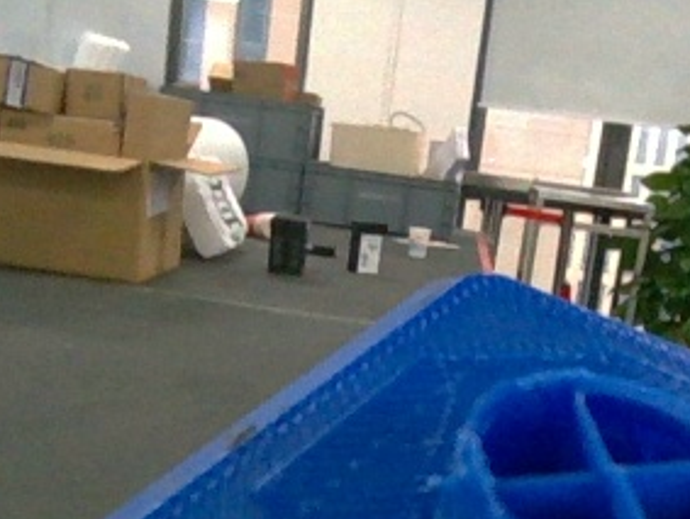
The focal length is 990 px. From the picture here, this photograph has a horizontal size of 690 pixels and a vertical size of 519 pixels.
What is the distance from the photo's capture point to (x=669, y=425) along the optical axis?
0.079m

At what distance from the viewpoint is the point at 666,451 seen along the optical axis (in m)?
0.078

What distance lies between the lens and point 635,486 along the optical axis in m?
0.074

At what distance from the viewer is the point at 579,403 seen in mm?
80

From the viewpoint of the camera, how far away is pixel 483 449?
0.255 feet

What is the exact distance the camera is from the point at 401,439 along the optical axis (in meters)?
0.082

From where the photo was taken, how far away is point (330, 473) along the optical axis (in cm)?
7.9

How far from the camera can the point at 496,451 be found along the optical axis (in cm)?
8.0

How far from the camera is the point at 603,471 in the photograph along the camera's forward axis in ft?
0.243
